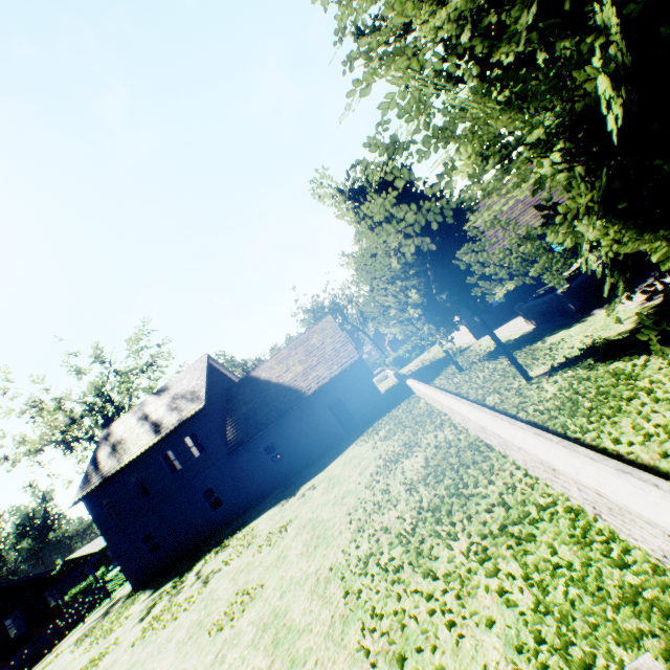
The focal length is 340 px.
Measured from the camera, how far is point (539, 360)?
982 cm

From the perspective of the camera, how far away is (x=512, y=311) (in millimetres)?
20609

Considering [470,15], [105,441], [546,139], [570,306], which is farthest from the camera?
[105,441]

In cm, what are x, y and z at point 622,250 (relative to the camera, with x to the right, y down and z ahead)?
(202, -59, 236)

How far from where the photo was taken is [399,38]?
111 inches

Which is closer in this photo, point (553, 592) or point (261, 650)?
point (553, 592)

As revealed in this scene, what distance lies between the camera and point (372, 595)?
520cm

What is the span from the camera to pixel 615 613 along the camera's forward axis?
2.80 metres

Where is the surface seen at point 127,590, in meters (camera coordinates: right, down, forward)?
(-14.77, 18.19, 23.81)

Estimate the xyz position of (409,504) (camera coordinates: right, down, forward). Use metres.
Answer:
(1.59, 3.58, 7.10)

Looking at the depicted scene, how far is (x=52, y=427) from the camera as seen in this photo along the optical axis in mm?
34812

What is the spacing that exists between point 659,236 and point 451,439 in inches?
289

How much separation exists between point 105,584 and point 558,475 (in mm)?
35668

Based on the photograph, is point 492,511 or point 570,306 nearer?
point 492,511

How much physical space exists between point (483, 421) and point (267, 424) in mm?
17246

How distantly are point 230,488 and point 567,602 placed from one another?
71.2 ft

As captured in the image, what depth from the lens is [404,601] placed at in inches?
181

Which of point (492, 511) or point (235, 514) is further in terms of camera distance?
point (235, 514)

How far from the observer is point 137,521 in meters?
21.9

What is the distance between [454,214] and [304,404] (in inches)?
631

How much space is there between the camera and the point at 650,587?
2.81 meters

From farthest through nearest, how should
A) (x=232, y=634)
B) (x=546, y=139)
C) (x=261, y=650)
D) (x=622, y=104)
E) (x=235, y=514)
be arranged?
(x=235, y=514), (x=232, y=634), (x=261, y=650), (x=546, y=139), (x=622, y=104)

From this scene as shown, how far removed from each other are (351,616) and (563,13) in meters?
7.00
